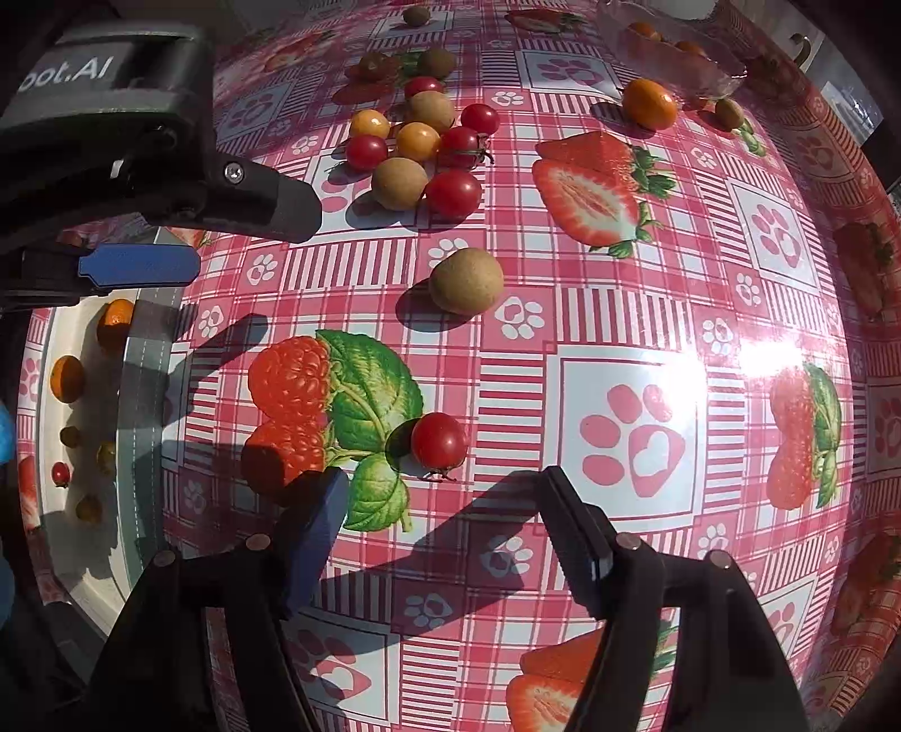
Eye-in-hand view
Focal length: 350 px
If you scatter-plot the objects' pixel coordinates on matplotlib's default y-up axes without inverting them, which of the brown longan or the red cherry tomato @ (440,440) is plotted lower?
the brown longan
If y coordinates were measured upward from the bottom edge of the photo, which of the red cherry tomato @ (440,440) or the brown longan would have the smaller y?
the red cherry tomato
